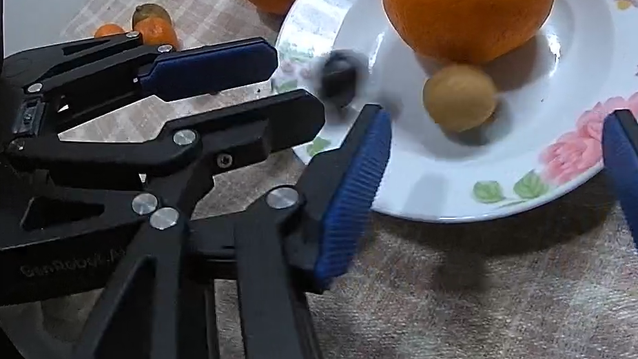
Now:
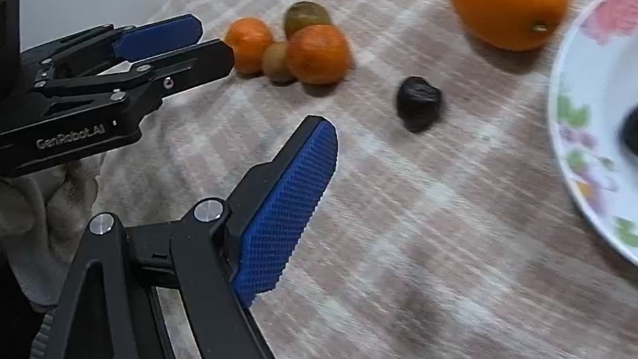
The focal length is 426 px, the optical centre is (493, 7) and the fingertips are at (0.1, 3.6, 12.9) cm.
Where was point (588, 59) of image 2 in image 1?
[323, 7]
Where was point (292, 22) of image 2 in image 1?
[137, 22]
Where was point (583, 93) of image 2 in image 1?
[312, 35]
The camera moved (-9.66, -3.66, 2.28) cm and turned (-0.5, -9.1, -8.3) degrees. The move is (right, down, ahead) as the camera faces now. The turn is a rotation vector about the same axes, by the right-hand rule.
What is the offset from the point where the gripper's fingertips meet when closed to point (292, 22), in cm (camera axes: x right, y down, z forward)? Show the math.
Match in image 1: (137, 22)
Lens distortion: too large to triangulate
Depth ≈ 25.2 cm
Right of the camera ≈ -12.9 cm
Down from the camera ≈ 0.9 cm
From the fingertips = (right, down, depth) - fingertips = (-12.9, 0.9, 25.2) - (0.1, 3.6, 12.9) = (-13.0, -2.7, 12.3) cm
Between the fingers? no
